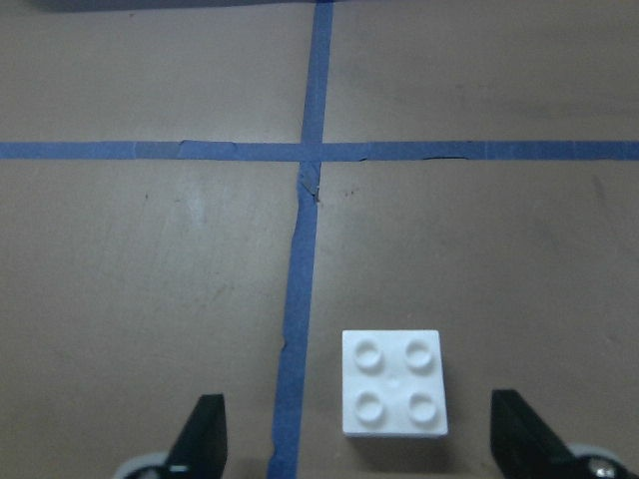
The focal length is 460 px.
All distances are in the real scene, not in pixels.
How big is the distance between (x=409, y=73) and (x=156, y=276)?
0.151 metres

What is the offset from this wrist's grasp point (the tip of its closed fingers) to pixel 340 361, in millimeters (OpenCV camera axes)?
(-5, -13, 10)

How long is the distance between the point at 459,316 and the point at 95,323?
5.62 inches

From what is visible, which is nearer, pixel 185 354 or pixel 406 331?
pixel 406 331

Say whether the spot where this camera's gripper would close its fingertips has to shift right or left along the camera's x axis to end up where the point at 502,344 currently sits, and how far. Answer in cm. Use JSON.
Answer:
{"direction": "right", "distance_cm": 5.3}

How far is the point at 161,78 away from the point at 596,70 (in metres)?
0.213

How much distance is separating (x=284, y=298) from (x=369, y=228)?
4.6 centimetres

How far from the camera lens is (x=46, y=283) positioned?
7.71 inches

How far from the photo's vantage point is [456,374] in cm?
16.4

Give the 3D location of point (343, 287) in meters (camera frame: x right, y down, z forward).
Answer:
(0.009, 0.019, 0.182)

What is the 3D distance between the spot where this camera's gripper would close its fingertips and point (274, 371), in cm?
3.2

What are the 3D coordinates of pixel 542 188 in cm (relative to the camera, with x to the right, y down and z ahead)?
(9.1, -2.1, 19.2)

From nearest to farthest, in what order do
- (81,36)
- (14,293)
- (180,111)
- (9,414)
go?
(9,414) < (14,293) < (180,111) < (81,36)

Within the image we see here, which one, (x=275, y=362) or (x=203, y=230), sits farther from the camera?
(x=203, y=230)

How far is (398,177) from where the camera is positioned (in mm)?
201

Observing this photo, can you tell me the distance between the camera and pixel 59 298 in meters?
0.192

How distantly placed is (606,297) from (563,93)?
9.8 cm

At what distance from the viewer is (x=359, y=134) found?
0.699ft

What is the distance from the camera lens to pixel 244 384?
0.170 meters

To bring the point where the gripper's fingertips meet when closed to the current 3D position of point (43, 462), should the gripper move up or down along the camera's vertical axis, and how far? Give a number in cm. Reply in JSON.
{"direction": "down", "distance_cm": 2.2}

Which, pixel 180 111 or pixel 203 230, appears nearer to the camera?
pixel 203 230

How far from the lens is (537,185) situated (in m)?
0.193

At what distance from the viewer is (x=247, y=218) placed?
20.0 cm

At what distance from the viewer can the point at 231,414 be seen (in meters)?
0.166

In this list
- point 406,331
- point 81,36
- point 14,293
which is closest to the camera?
point 406,331

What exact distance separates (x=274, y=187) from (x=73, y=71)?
138 mm

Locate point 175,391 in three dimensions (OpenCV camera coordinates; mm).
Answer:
(-54, 56, 171)
